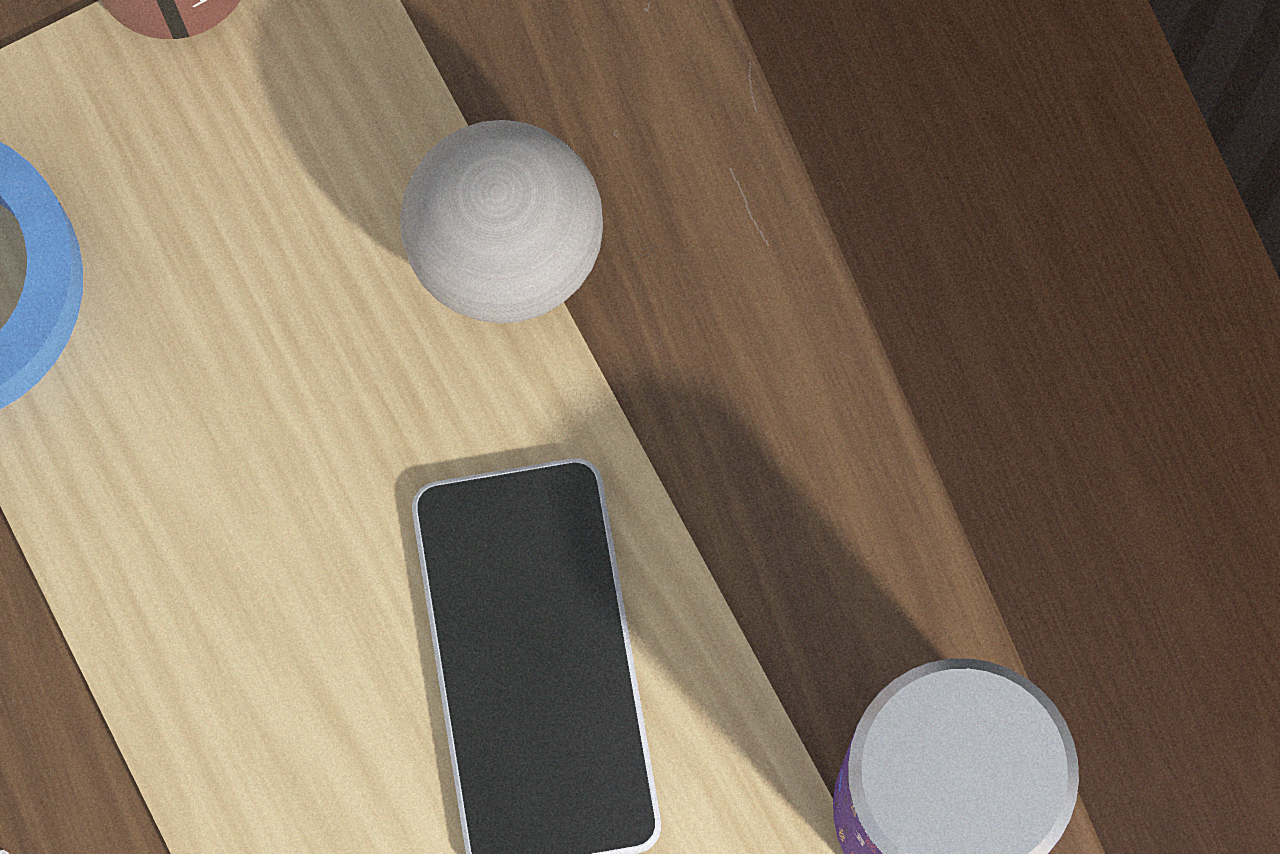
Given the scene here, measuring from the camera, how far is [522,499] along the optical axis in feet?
3.749

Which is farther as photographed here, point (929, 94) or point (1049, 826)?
point (929, 94)

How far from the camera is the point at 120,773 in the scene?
3.715ft

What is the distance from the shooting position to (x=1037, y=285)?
1905mm

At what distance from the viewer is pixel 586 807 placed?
1117 millimetres

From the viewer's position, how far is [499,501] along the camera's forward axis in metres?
1.143

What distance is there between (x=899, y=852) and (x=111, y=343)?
1.174 ft

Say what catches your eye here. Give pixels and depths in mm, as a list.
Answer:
- can (957, 766): 1017 mm
- phone (535, 662): 1129 mm

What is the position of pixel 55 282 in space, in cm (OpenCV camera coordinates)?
(-21.1, -5.2, 114.7)

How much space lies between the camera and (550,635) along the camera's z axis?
1131mm

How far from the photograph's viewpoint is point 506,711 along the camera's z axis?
1.125m

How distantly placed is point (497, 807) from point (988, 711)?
193 mm

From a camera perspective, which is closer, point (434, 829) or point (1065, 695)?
point (434, 829)

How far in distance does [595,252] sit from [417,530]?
0.389 feet

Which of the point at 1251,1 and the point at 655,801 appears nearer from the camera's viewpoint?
the point at 655,801

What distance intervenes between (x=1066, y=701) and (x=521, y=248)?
827 millimetres

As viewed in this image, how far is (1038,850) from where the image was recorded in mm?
1012

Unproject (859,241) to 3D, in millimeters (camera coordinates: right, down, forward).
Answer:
(132, -112, 1912)
